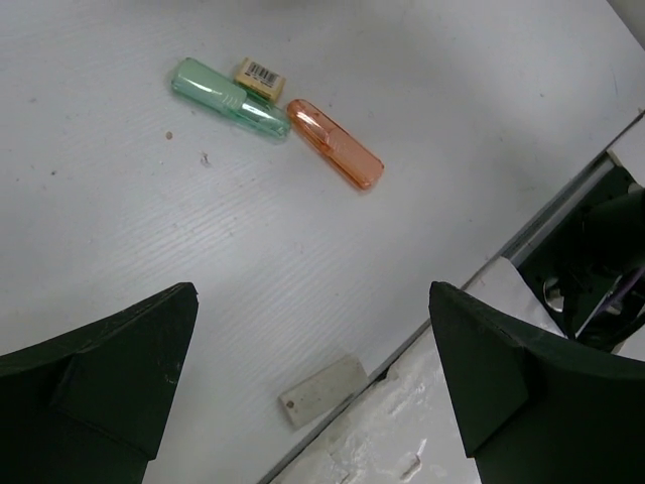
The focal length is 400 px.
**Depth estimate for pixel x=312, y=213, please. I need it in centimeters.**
27.8

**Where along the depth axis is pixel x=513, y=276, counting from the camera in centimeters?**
31.9

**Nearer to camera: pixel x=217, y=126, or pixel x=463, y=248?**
pixel x=217, y=126

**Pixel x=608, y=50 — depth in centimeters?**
46.5

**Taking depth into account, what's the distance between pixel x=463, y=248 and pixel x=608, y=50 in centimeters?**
36.0

